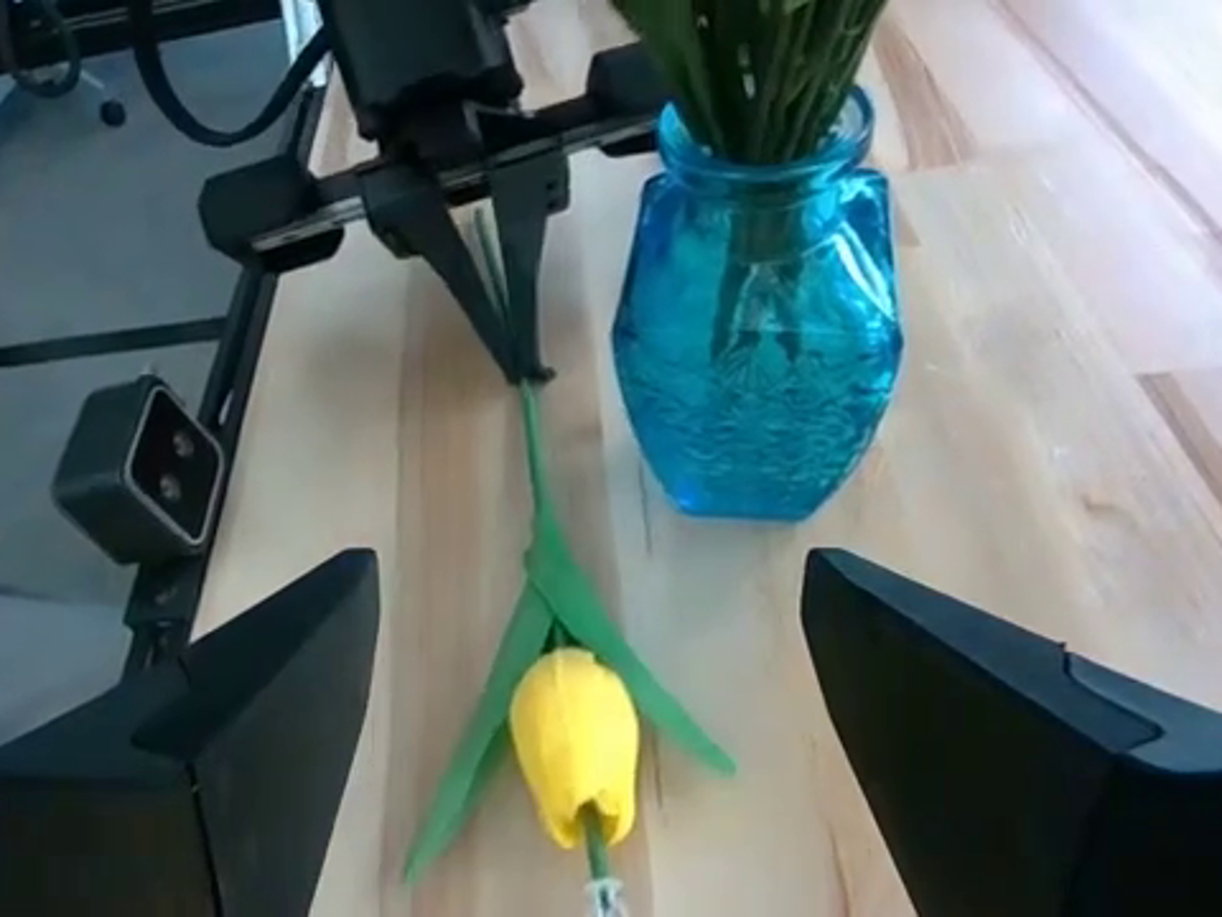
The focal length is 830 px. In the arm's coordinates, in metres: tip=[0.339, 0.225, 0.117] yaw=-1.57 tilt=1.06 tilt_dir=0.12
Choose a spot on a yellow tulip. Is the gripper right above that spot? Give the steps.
Yellow tulip: pixel (579, 739)
Where the gripper would land: (679, 847)
Offset right in the picture ≈ -0.019 m
Offset up in the picture ≈ 0.016 m
Picture right, in the arm's axes = (cos(yaw), sin(yaw)) = (cos(-1.57), sin(-1.57)) = (0.001, -1.000)
Picture up, in the arm's axes = (-sin(yaw), cos(yaw)) = (1.000, 0.001)
Move = offset right * picture right + offset up * picture up = -0.019 * (0.001, -1.000) + 0.016 * (1.000, 0.001) = (0.016, 0.019) m
Target = tip + move = (0.339, 0.225) + (0.016, 0.019) = (0.355, 0.244) m
Distance to move = sqrt(0.016^2 + 0.019^2) = 0.025 m
Lined up (within 0.02 m)? 0.025 >= 0.02, so no
